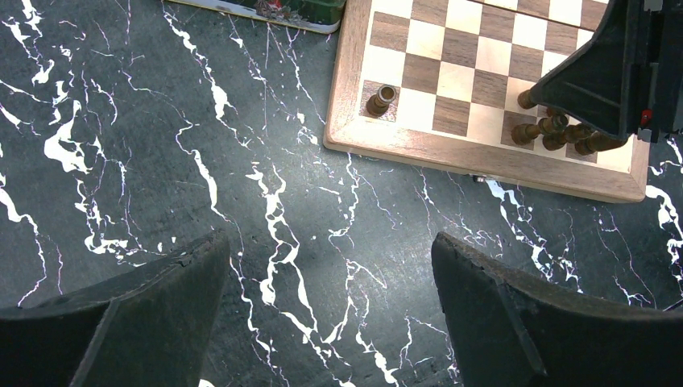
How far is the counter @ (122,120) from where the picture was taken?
Depth: 27.7cm.

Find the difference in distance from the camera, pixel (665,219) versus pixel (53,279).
By about 7.1cm.

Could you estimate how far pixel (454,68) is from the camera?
That's 28.9cm.

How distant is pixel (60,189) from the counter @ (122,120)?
My estimate is 7.0cm.

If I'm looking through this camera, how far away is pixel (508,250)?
Somewhere near 31.1cm.

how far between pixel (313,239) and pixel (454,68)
18.5cm

